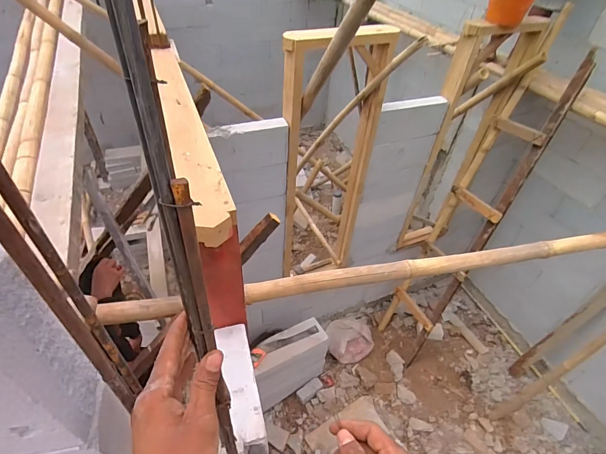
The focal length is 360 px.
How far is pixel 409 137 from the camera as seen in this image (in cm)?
190.3

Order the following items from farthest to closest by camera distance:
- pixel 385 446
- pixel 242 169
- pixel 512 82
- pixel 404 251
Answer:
pixel 404 251 → pixel 512 82 → pixel 242 169 → pixel 385 446

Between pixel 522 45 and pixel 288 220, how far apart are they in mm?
1489

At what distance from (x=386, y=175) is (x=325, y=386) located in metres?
1.52

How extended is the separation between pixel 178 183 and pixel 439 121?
6.331ft

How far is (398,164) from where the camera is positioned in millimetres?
2028

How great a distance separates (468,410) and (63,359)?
2.72 meters

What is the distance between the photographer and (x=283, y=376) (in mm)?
2269

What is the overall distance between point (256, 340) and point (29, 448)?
6.561 feet

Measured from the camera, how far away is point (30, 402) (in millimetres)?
249

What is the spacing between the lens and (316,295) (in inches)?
109.45

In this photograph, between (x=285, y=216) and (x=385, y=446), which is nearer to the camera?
(x=385, y=446)

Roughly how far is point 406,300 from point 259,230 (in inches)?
84.07

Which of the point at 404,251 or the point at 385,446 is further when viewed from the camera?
the point at 404,251

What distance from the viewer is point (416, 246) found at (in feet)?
8.20

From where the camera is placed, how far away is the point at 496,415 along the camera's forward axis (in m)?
2.40

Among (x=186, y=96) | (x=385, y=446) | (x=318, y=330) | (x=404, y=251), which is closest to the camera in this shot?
(x=385, y=446)

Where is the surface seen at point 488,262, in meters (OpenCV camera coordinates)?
(0.571, 0.108, 1.107)

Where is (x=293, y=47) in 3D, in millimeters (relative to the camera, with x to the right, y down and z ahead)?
(-34, -663, 1321)

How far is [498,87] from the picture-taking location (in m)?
1.95

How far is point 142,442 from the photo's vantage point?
0.28 m

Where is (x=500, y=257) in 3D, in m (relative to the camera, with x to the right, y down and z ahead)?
(0.598, 0.092, 1.083)

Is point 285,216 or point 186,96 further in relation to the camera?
point 285,216
